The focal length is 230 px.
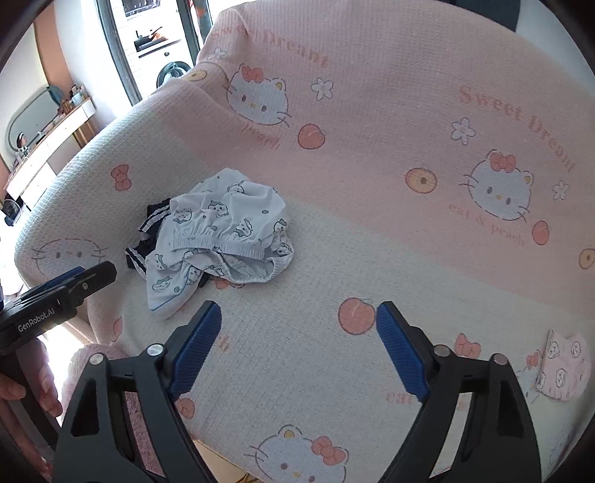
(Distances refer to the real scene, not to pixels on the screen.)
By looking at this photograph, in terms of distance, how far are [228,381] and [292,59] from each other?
62.7 cm

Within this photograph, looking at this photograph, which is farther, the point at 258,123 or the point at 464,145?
the point at 258,123

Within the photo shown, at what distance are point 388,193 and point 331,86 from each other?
267mm

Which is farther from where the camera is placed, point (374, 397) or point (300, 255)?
point (300, 255)

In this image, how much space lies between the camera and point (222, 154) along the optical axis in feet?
1.505

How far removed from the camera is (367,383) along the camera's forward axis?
25.2 centimetres

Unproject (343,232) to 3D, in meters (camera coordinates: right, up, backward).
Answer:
(0.079, 0.020, -0.380)

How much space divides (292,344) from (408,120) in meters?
0.466

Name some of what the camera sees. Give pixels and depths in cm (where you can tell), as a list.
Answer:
- cabinet (48, 141)
- navy garment (145, 237): 35.6 cm
- small folded pink printed garment (565, 367)

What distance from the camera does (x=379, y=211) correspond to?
0.401 metres

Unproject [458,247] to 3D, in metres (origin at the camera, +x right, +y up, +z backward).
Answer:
(0.298, -0.006, -0.348)

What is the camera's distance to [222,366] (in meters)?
0.271

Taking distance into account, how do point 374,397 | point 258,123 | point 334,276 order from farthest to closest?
1. point 258,123
2. point 334,276
3. point 374,397

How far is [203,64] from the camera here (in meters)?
0.363

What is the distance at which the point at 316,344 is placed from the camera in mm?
287

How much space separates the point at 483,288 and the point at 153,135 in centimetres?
66.0

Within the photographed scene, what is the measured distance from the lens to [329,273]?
342 millimetres

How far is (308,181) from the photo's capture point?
452 millimetres
